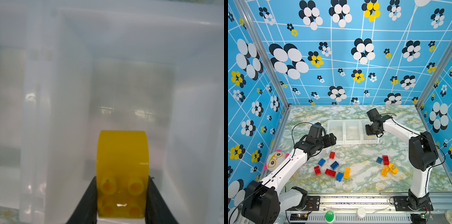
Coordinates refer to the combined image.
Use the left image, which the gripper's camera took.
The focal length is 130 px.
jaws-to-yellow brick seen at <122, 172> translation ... 0.3 centimetres to the right, 2.3 centimetres up, 1.0 centimetres back
